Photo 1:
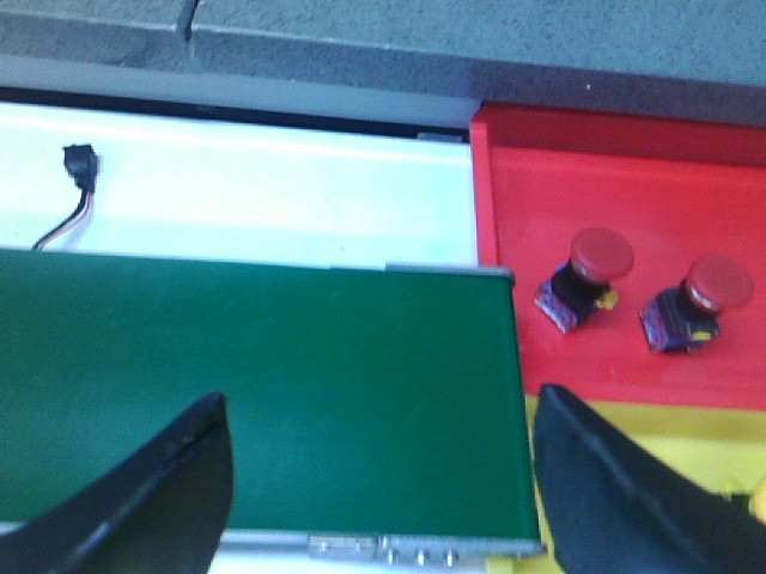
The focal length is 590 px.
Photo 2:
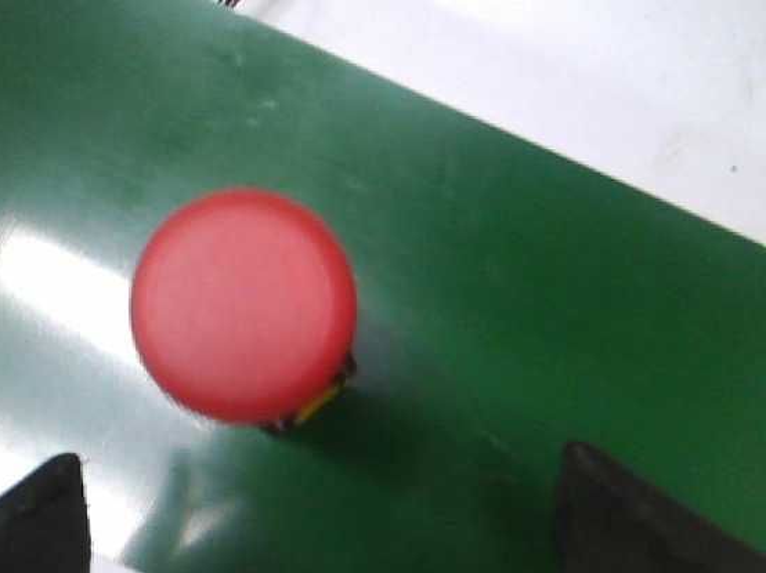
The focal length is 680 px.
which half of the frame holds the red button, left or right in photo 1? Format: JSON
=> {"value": "right"}
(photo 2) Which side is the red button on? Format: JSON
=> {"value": "left"}
